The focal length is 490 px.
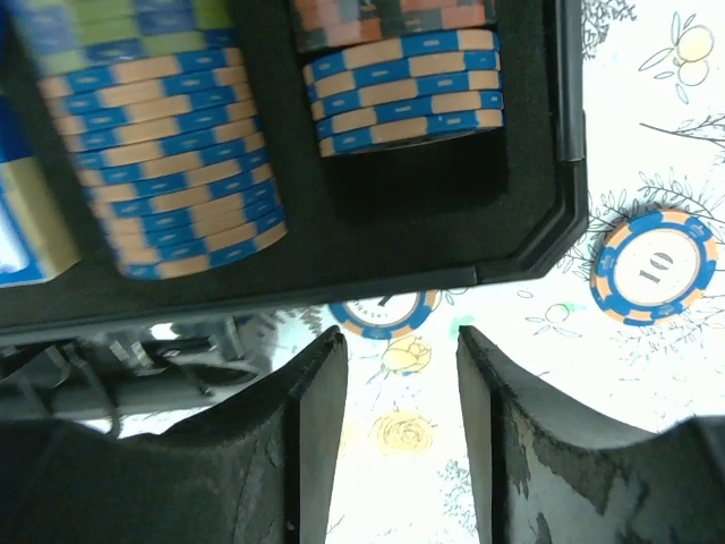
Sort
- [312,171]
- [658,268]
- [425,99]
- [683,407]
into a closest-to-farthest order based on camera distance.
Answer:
[425,99] < [312,171] < [658,268] < [683,407]

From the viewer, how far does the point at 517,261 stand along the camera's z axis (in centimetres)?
11.2

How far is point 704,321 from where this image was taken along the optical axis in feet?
0.551

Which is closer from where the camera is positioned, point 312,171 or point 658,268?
point 312,171

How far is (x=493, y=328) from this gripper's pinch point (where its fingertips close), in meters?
0.047

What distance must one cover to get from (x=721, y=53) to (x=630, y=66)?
26mm

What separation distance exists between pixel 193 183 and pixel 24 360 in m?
0.099

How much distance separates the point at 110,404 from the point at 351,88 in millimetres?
148

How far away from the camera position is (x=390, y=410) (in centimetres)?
19.9

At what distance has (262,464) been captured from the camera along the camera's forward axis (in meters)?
0.065

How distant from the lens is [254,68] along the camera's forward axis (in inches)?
3.97

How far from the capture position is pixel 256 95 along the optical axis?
4.07 inches

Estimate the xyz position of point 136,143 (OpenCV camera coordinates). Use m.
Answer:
(-0.041, -0.023, 0.093)

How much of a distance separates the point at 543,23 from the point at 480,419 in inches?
3.16

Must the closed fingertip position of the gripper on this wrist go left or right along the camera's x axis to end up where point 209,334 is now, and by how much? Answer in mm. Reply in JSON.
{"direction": "left", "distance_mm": 52}

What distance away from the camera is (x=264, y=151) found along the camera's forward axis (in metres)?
0.107

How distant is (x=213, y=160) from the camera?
0.098 m

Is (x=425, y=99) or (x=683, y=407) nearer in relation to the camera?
(x=425, y=99)

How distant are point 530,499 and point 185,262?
0.252 feet

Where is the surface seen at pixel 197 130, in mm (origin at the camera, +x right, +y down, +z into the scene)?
(-31, -26, 95)

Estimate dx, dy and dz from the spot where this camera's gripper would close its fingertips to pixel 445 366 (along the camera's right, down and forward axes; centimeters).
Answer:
(2.0, 1.7, 3.9)

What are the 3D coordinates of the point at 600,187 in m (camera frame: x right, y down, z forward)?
(0.078, -0.028, 0.154)

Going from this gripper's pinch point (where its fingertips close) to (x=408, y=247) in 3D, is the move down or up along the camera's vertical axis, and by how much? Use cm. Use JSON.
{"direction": "up", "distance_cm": 2.6}

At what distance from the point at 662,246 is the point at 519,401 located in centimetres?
10.4

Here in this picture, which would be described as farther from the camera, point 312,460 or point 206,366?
point 206,366

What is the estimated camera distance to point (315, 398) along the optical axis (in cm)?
9.9

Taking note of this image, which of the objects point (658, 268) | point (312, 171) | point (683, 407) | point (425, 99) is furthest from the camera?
point (683, 407)
